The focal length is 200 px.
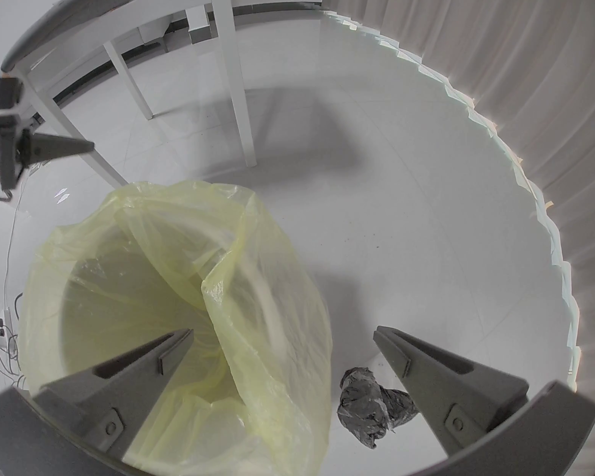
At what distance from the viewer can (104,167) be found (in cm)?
29.1

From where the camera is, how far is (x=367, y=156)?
494mm

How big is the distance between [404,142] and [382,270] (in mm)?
415

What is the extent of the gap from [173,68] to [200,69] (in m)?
0.213

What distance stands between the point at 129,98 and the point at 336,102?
3.050 feet

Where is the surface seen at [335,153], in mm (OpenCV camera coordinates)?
(102, -221, 491)

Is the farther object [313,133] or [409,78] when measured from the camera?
[409,78]

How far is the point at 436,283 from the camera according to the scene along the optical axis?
38.4 centimetres

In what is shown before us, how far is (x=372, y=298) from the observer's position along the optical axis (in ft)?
1.208

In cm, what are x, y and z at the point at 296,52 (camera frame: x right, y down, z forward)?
(1.3, -90.4, 73.4)

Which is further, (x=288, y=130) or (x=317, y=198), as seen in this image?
(x=288, y=130)

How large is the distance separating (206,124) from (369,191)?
51.1cm

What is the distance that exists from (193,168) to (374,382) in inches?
23.02

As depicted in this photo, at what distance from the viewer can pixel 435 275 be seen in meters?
0.391

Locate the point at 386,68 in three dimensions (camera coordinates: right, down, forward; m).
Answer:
(0.461, -0.833, 0.740)

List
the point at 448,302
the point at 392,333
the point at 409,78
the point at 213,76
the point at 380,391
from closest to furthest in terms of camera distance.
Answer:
1. the point at 392,333
2. the point at 380,391
3. the point at 448,302
4. the point at 213,76
5. the point at 409,78

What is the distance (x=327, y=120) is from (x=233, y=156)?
0.305 m

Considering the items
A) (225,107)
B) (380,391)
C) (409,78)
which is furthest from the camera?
(409,78)

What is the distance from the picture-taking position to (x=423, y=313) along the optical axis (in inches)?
14.21

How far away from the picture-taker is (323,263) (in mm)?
388

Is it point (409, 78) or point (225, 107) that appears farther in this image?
point (409, 78)

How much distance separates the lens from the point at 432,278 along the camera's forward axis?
38.8 cm

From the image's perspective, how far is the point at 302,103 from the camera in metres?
0.565
